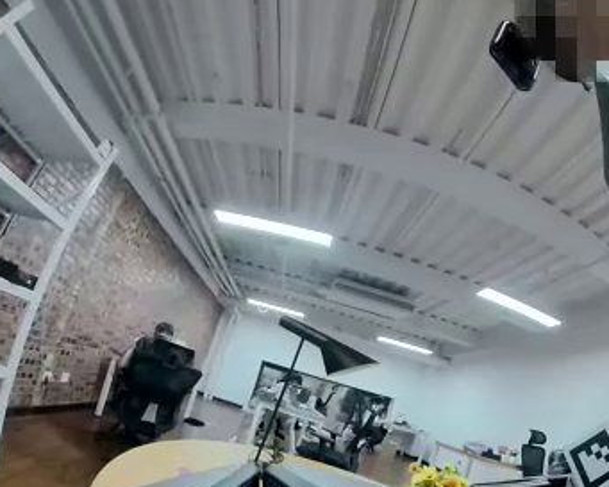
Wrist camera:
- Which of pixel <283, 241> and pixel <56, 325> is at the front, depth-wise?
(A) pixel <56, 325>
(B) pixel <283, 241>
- (A)
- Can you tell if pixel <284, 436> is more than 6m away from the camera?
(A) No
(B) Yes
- (A)
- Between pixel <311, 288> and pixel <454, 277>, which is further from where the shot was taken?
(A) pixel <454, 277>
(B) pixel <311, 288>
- (B)
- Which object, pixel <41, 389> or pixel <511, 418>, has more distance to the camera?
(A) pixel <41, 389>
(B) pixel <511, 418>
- (B)
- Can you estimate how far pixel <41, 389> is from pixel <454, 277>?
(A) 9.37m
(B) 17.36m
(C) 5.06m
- (C)
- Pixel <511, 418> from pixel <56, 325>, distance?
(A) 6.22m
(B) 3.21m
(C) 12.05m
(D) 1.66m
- (A)
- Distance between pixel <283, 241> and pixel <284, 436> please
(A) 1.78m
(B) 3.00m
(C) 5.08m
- (B)
